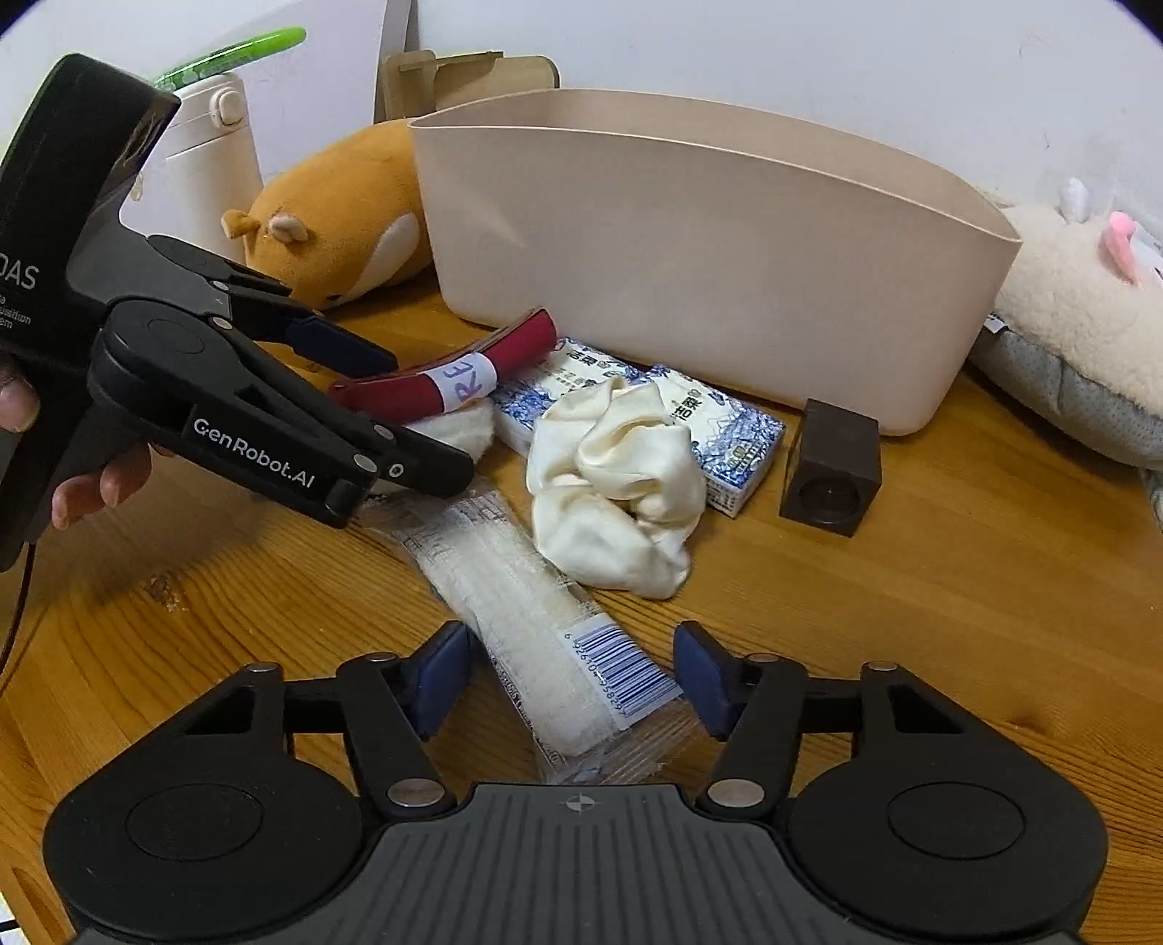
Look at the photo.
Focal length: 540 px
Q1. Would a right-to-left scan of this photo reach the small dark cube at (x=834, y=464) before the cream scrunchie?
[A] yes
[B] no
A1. [A] yes

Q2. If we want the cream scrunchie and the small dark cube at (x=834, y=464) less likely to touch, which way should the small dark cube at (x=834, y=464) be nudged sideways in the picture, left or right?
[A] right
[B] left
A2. [A] right

